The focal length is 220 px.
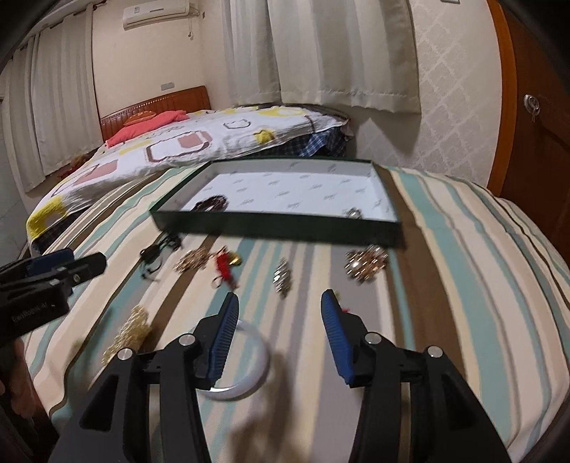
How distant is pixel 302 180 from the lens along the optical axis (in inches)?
14.88

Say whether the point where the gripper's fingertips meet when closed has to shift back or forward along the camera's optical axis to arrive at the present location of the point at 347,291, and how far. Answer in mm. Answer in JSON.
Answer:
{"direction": "forward", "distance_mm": 58}

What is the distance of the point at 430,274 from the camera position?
186mm

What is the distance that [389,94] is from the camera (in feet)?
1.955

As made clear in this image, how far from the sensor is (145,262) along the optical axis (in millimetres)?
238

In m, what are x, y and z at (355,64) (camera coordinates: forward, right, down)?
(0.661, 0.334, -0.781)

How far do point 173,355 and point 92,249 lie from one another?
0.347 metres

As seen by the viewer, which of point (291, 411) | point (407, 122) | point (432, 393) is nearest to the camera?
point (432, 393)

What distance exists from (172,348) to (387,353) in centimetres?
7.8

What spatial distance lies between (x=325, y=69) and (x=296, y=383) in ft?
3.568

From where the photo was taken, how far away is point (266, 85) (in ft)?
3.699

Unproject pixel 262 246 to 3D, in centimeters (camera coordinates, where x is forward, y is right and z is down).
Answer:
(24.7, -1.7, 0.3)

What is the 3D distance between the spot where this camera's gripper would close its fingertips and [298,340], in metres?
0.047

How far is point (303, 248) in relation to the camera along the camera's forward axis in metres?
0.238

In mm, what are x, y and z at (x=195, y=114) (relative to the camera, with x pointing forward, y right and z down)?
(2015, -938, -1466)

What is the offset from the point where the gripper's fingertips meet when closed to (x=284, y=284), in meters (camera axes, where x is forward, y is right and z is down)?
(0.069, 0.005, 0.001)

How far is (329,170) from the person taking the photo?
0.388m

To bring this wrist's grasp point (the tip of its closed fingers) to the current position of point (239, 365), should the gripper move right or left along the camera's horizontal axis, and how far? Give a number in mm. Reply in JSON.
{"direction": "left", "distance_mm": 29}

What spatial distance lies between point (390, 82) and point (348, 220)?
74.9 centimetres

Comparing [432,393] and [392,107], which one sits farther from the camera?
[392,107]

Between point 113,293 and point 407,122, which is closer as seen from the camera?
point 113,293

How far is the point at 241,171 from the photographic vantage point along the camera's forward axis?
1.403 ft

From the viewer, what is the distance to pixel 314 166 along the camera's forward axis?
391 mm

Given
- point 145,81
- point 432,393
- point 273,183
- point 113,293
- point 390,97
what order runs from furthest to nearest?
point 145,81
point 390,97
point 273,183
point 113,293
point 432,393

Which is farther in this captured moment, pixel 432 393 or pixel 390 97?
pixel 390 97

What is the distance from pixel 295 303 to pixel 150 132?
6.565 feet
